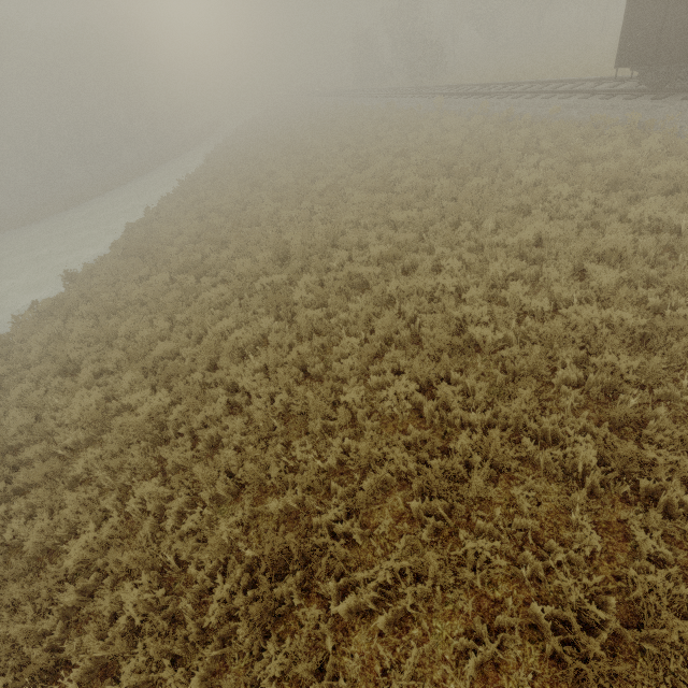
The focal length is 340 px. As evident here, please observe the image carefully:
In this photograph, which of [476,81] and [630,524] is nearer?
[630,524]

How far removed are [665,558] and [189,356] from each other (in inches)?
360

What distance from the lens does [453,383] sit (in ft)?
20.1

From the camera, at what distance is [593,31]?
2555 cm

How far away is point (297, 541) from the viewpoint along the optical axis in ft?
14.8

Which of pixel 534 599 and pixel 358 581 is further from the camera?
pixel 358 581

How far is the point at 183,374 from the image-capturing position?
798 cm

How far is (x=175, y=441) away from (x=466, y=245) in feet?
27.1

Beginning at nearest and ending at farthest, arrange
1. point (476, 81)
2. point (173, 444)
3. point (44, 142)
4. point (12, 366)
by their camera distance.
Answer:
point (173, 444)
point (12, 366)
point (476, 81)
point (44, 142)

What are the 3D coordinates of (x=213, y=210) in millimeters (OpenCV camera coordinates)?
(-7119, -7295, 18750)

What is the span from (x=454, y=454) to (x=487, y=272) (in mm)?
4702

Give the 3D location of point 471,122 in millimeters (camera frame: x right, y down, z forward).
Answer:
(6162, -10738, 16641)

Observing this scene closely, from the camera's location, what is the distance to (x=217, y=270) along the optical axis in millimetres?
12477

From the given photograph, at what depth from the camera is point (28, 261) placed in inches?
951

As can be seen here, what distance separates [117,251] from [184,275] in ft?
25.0

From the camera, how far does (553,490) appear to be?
4555 mm

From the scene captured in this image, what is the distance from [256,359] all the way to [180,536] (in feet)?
11.9

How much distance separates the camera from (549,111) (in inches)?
566

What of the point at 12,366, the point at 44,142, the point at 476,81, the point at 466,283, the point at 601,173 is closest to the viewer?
the point at 466,283

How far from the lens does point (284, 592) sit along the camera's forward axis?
427 cm
